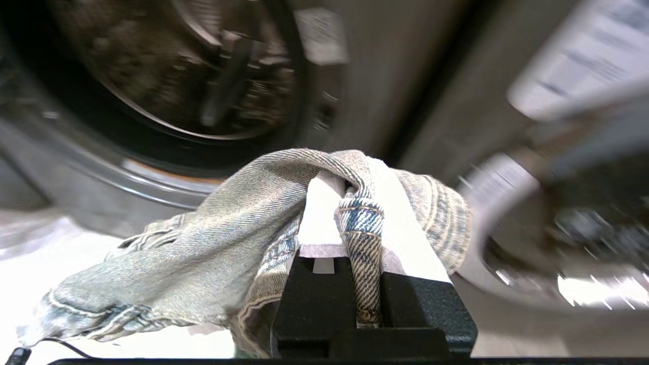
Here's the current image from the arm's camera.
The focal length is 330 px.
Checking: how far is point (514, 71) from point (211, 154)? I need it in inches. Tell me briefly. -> Just about 21.1 inches.
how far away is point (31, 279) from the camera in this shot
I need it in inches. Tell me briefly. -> Approximately 31.6 inches.
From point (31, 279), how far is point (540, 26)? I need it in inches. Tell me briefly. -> 43.8 inches or so.
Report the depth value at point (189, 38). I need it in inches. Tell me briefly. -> It's 37.9 inches away.
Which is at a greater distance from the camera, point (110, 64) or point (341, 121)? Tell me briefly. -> I'd go with point (110, 64).
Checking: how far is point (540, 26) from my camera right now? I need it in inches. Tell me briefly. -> I'd say 11.5 inches.
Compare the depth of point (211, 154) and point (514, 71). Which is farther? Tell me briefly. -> The more distant is point (211, 154).
